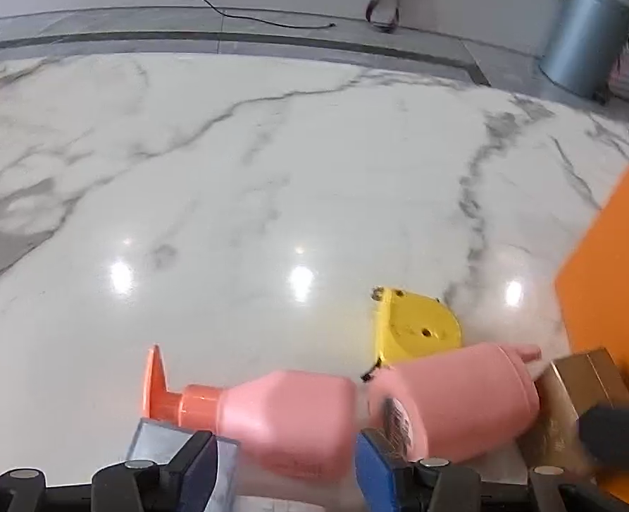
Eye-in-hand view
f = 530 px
I wonder if point (x=265, y=20) is further away from the camera than the brown box at (x=576, y=403). Answer yes or no.
Yes.
I wonder if the orange cap at (x=198, y=406) is further away from the camera than point (x=605, y=33). Answer yes or no.
No.
I wonder if point (x=434, y=417) is further away from the camera than point (x=115, y=271). Answer yes or no.
No.
I wonder if point (x=358, y=156) is further away from the camera than point (x=597, y=302). Answer yes or no.
Yes.
how about point (x=599, y=391), is it farther than 100 millimeters from the camera
Answer yes or no.
Yes.
